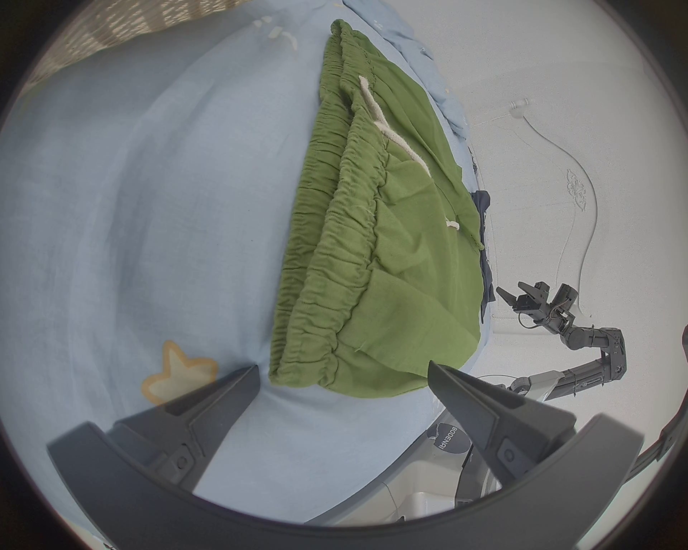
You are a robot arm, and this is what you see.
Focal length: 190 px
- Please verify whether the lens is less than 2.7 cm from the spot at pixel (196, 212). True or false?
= false
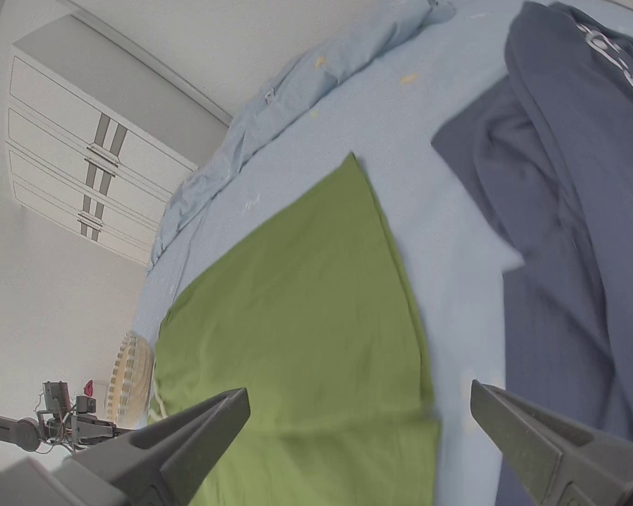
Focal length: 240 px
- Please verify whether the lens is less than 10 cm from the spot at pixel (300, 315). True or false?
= false
